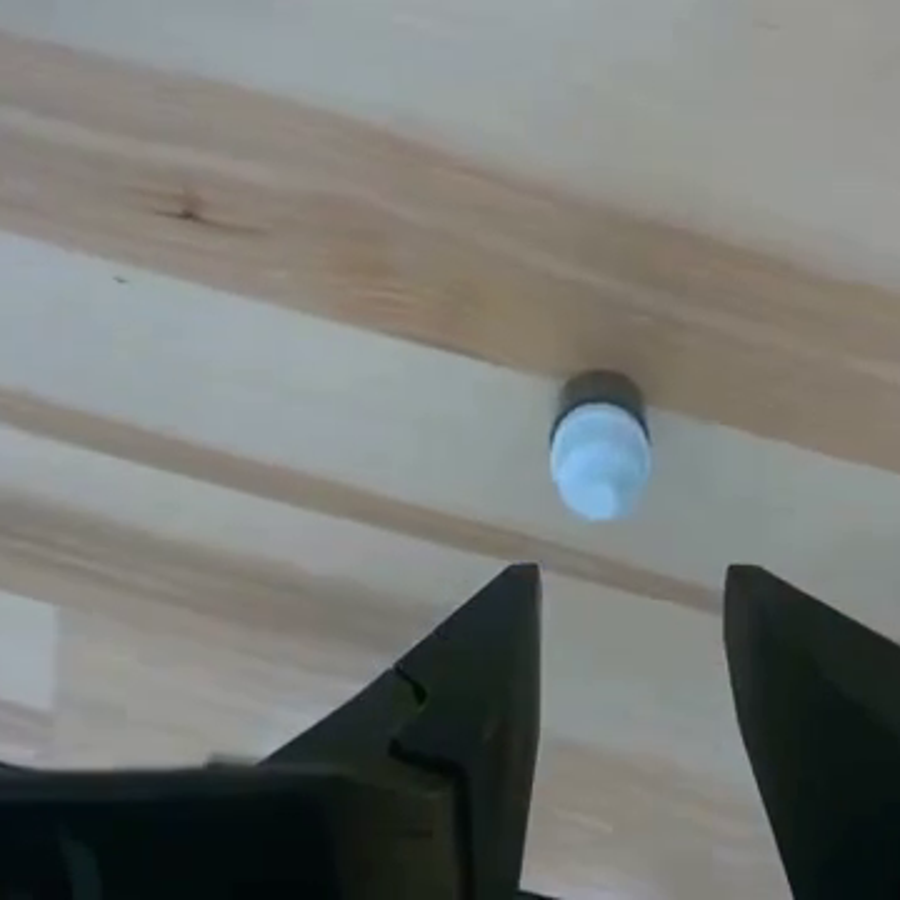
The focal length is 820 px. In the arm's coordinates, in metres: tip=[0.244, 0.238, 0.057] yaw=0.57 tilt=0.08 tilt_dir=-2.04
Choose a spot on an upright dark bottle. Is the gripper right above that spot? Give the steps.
Upright dark bottle: at (601, 446)
Where the gripper would land: (629, 472)
Error right in the picture: about -0.005 m
Error up in the picture: about 0.004 m
Picture right, in the arm's axes = (cos(yaw), sin(yaw)) = (cos(0.57), sin(0.57)) = (0.842, 0.540)
Picture up, in the arm's axes = (-sin(yaw), cos(yaw)) = (-0.540, 0.842)
Move = error right * picture right + error up * picture up = -0.005 * (0.842, 0.540) + 0.004 * (-0.540, 0.842) = (-0.006, 0.001) m
New position = tip + move = (0.244, 0.238) + (-0.006, 0.001) = (0.238, 0.239) m
Length of the move = sqrt((-0.006)^2 + 0.001^2) = 0.006 m
Lined up (within 0.02 m)? 0.006 < 0.02, so yes
